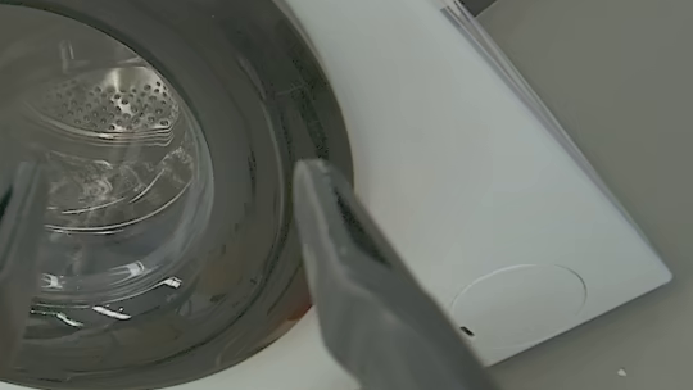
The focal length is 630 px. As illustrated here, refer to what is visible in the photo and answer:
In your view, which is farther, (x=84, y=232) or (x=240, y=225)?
(x=84, y=232)

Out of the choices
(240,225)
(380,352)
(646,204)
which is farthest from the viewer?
(646,204)

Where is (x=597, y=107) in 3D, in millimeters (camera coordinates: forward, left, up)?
(840, -282, 105)

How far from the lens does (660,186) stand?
2.397ft

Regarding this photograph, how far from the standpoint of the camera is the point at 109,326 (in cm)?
56.3

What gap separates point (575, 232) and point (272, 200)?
0.253 meters

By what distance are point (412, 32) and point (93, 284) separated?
37.2 cm

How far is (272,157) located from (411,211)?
14.0 centimetres

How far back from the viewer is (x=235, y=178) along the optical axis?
0.468 m

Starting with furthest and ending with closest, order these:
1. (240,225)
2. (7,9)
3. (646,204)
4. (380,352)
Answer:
(646,204) > (240,225) > (7,9) > (380,352)

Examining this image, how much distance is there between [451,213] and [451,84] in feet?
0.390

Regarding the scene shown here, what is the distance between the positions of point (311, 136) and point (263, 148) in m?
0.035

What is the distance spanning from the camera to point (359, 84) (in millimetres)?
455

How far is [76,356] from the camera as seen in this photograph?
0.571 metres

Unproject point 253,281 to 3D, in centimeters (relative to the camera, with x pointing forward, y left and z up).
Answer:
(51.4, 7.4, -7.0)

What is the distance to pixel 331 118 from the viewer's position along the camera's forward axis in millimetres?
419

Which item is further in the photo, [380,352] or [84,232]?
[84,232]

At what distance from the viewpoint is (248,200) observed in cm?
47.7

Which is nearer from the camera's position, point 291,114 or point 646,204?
point 291,114

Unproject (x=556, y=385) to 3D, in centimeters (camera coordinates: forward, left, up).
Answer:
(67.1, -18.4, -17.4)

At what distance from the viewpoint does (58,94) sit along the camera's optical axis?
19.02 inches

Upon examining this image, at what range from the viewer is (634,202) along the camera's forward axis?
0.735 meters

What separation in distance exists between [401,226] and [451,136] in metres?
0.090
